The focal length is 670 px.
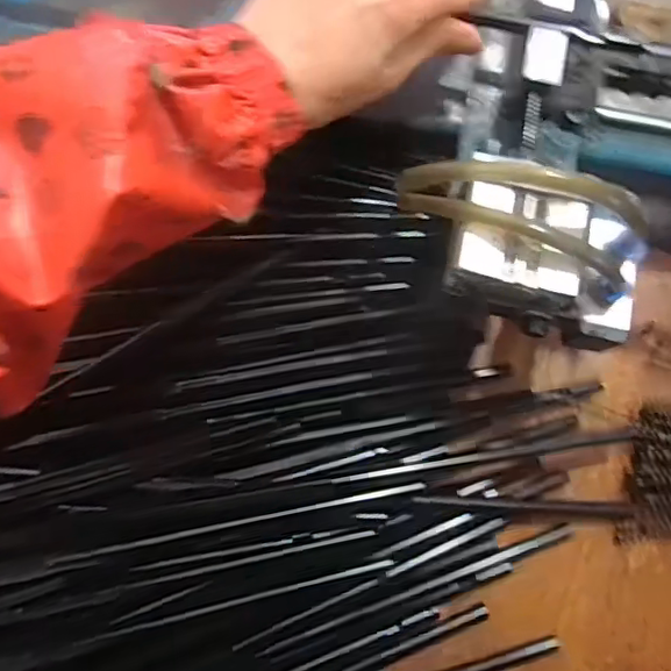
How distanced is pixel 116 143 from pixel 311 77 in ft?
0.310

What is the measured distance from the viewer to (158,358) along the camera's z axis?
0.418 metres

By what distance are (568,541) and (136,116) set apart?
341 mm

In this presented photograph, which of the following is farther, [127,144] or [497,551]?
[497,551]

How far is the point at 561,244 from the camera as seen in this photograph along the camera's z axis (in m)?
0.270

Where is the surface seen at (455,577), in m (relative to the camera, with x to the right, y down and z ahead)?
(0.073, 0.137, 0.413)

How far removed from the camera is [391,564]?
1.361 ft

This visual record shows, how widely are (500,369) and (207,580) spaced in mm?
209

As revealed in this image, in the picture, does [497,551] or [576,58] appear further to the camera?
[497,551]

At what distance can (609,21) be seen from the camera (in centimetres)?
44.3

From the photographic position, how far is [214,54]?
269mm

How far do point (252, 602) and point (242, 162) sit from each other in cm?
25.9

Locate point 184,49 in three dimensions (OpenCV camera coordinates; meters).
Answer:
(-0.060, -0.117, 0.265)

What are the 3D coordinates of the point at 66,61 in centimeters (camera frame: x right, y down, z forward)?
(-9.2, -9.7, 23.1)

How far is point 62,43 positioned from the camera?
0.235 meters

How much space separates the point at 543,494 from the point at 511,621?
0.073m

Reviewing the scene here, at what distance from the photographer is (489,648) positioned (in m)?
0.414

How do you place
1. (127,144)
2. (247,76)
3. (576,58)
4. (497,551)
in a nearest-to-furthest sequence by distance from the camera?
(127,144) < (247,76) < (576,58) < (497,551)

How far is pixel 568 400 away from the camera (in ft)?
1.359

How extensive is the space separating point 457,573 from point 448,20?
0.310 m

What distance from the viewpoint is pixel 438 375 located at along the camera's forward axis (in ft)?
1.420

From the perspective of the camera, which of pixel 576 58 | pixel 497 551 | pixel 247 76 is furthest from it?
pixel 497 551

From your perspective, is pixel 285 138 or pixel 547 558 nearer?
pixel 285 138
